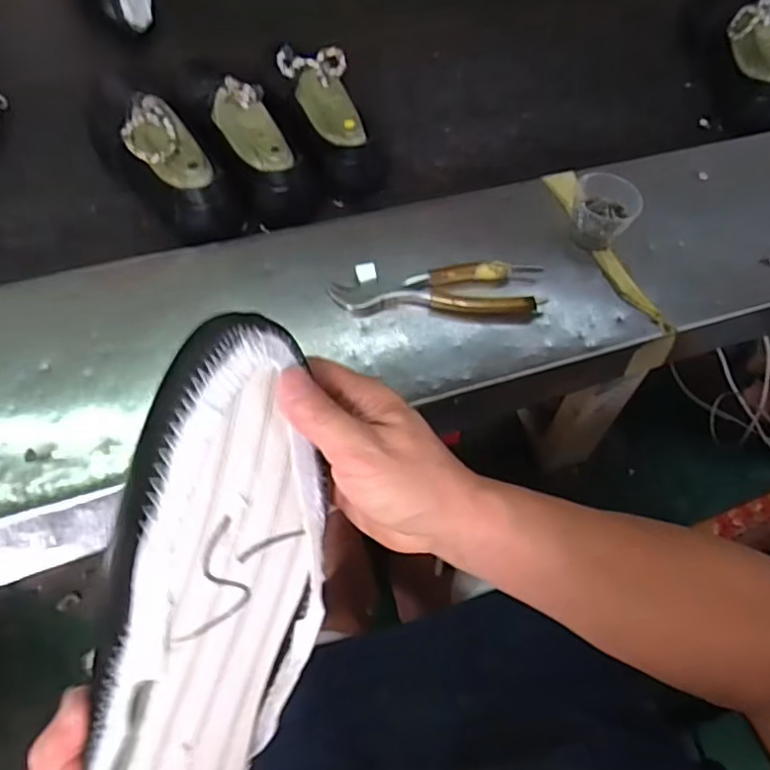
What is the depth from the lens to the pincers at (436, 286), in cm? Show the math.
Edge pixels: (329, 297), (545, 301)
True span across the line of sight ≈ 19.8 cm
Apparent span = √((545 - 329)² + (301 - 297)²) = 216 px
Focal length ≈ 610 px
Depth = focal length × true span / apparent span = 610 × 19.8 / 216 = 55.9 cm
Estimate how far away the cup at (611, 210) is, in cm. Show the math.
Edge pixels: (599, 171), (599, 250)
True span across the line of sight ≈ 7.9 cm
Apparent span = 250 - 171 = 79 px
Depth = focal length × true span / apparent span = 610 × 7.9 / 79 = 61.0 cm
